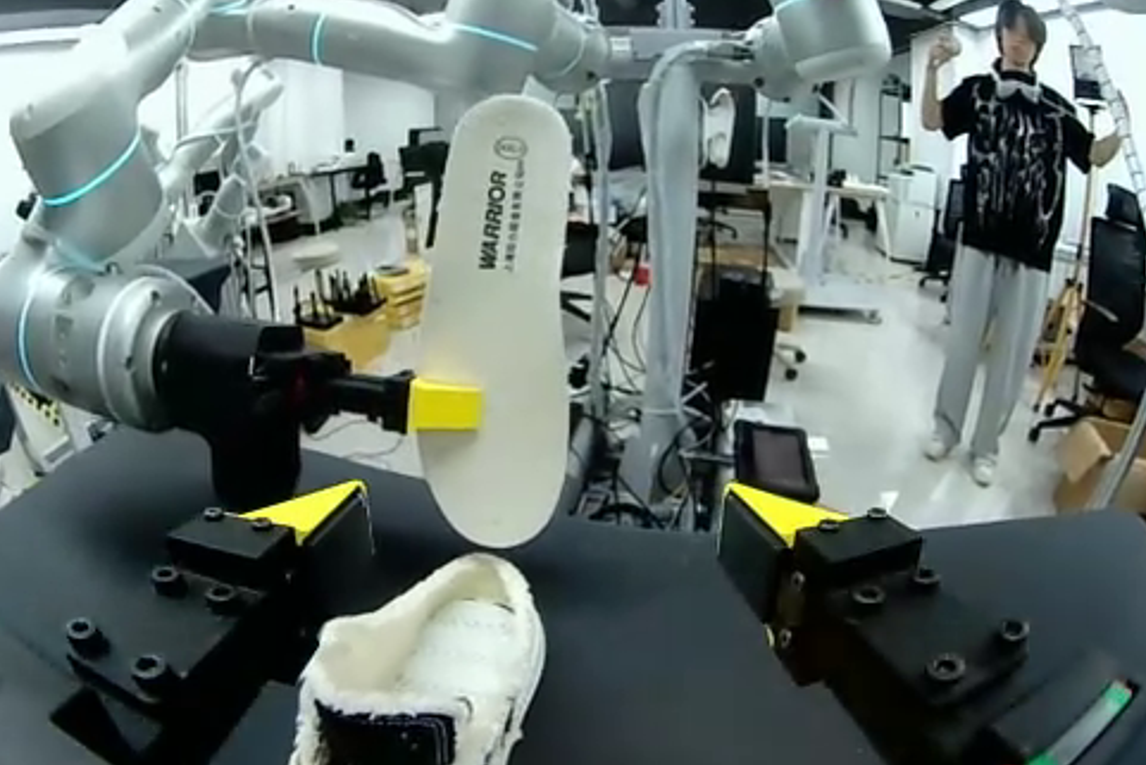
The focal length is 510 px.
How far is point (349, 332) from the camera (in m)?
2.201
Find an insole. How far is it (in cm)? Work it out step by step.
Pixel: (491, 325)
Opposite edges: (422, 321), (561, 321)
Span in pixels = 561 - 422 = 139 px
True span: about 7.2 cm
Depth = focal length * true span / span in pixels = 510 * 7.2 / 139 = 26.4 cm
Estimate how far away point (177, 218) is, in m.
1.528
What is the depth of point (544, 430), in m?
0.262
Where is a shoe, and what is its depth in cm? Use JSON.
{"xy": [418, 685], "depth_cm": 21.2}
